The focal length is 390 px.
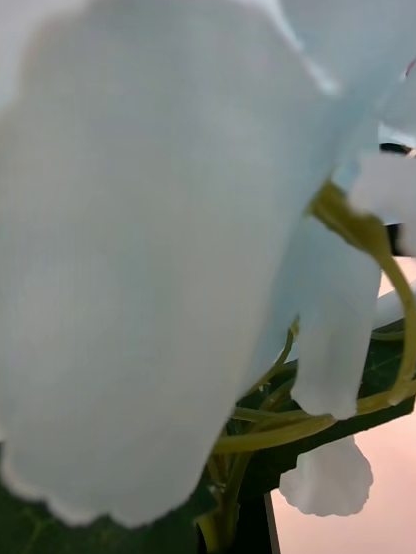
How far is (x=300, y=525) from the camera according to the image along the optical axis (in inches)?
17.87

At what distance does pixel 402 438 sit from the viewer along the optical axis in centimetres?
43.6

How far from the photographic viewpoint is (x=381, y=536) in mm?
371

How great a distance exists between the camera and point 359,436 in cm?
48.5

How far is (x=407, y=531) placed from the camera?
0.357 metres

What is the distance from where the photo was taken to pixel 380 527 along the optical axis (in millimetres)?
379

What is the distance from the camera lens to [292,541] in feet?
1.463

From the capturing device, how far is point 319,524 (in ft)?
1.430
